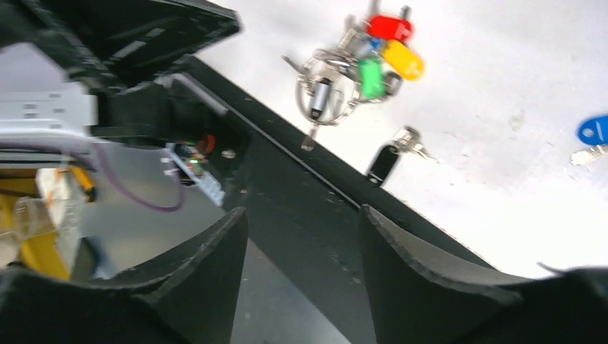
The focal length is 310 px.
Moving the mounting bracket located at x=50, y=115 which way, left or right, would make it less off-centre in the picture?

right

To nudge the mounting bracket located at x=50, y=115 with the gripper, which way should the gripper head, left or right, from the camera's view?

left

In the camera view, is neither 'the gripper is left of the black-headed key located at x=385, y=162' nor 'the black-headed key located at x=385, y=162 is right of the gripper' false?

yes

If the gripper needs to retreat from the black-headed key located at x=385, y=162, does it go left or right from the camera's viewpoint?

left

